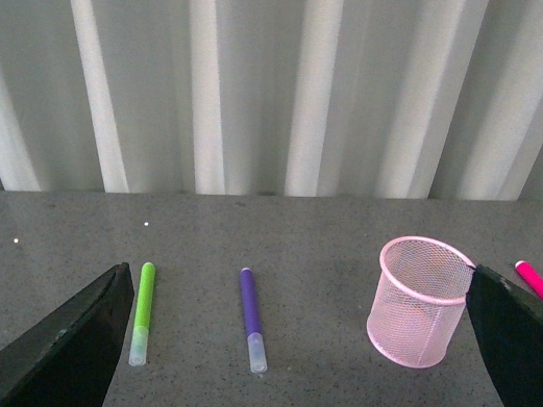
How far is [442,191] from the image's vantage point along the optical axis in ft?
2.393

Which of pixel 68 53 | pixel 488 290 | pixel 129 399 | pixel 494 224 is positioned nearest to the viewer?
pixel 488 290

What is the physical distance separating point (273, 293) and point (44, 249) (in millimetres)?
301

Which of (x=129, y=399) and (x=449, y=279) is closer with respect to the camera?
(x=129, y=399)

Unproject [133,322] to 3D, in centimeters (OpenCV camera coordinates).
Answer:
(-14.4, 12.4, 43.3)

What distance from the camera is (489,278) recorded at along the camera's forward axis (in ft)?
0.310

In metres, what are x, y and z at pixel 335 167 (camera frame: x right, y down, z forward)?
(0.100, -0.058, 0.660)

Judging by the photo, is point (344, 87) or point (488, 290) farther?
point (344, 87)

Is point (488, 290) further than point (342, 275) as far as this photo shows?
No

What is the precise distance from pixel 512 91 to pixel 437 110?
11.3 centimetres

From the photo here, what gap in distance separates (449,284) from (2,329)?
0.451 metres

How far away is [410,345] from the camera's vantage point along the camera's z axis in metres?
0.388

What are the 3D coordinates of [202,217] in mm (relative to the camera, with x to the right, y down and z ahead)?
(-101, 20, 611)

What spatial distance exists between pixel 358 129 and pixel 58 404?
624mm

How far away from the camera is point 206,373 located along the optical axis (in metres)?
0.387

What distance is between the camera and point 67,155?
0.655 m

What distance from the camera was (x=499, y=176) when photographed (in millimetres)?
677

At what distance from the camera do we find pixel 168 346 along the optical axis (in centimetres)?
41.0

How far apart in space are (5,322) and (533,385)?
1.566 feet

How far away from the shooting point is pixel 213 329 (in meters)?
0.432

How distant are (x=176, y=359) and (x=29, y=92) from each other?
0.435 m

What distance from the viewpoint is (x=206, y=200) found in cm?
65.3

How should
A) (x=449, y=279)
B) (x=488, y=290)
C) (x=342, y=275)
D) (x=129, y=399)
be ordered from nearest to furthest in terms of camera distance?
(x=488, y=290) → (x=129, y=399) → (x=449, y=279) → (x=342, y=275)
